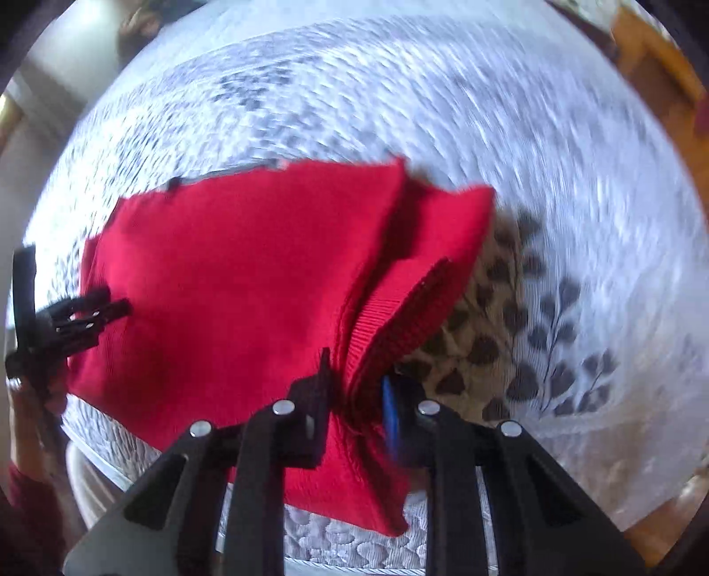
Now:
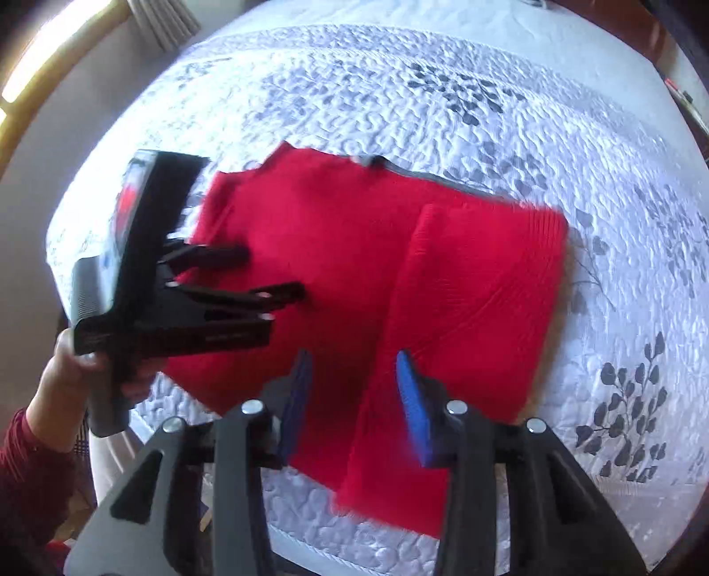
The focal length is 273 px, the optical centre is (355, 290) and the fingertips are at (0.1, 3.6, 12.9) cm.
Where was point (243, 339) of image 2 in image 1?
[86, 343]
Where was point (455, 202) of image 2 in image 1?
[227, 187]
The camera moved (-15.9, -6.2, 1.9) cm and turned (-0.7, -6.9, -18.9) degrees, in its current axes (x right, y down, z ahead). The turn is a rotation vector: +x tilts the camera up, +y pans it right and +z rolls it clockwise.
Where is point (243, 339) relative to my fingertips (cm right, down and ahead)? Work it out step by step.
In image 1: (86, 343)
Lens distortion: too large to triangulate
Depth by eye ≈ 14.6 cm
Right of the camera ≈ -6.4 cm
Down from the camera ≈ 2.8 cm
From the fingertips = (right, down, depth) - fingertips = (-6.4, 2.8, 14.6) - (0.1, 3.6, 12.9) = (-6.5, -0.8, 1.7) cm
If I closed now, would that point be between the fingertips? no
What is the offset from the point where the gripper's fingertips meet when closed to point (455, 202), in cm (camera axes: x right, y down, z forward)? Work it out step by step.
In image 1: (227, 187)
Lens distortion: too large to triangulate
Depth by eye ≈ 23.3 cm
Right of the camera ≈ 9.3 cm
Down from the camera ≈ -8.3 cm
From the fingertips = (right, down, depth) - fingertips = (9.3, -8.3, 23.3) - (0.1, 3.6, 12.9) = (9.2, -11.9, 10.4) cm
If I closed now, would that point be between the fingertips? no
